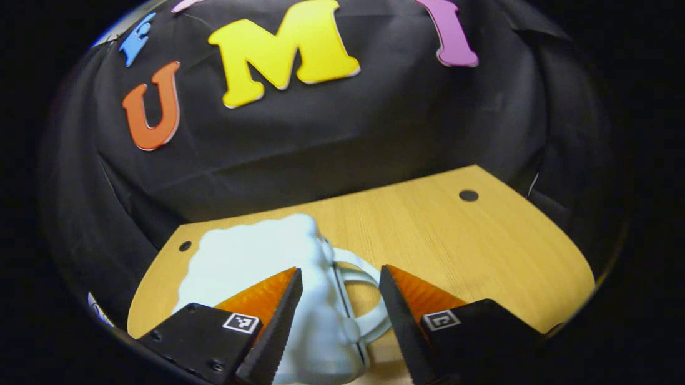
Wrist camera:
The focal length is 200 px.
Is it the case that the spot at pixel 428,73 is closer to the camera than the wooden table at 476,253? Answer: nope
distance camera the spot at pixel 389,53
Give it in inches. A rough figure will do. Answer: about 14 inches
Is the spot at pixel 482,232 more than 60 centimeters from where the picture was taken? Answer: nope
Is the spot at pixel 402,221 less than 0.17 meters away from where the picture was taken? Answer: nope
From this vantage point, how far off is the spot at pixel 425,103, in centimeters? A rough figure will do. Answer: about 42 centimeters
